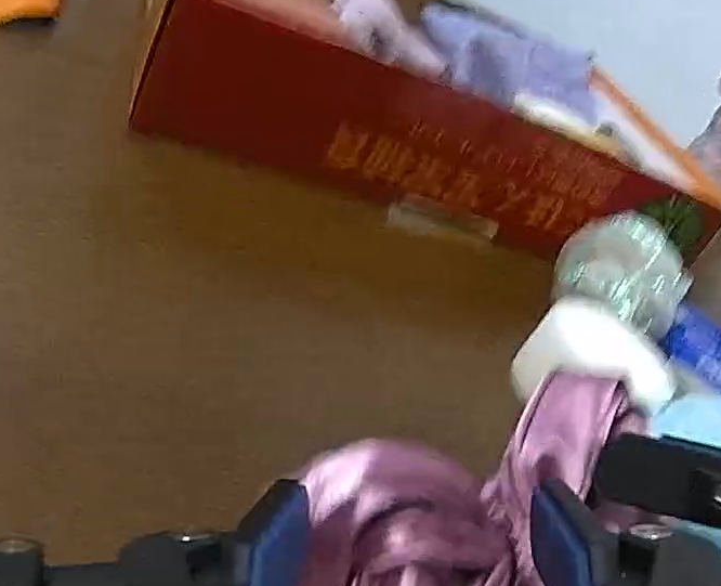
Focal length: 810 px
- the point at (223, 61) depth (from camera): 315 millimeters
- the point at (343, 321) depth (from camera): 289 millimeters
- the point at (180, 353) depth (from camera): 237 millimeters
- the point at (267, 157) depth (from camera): 348 millimeters
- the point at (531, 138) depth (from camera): 365 millimeters
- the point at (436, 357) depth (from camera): 298 millimeters
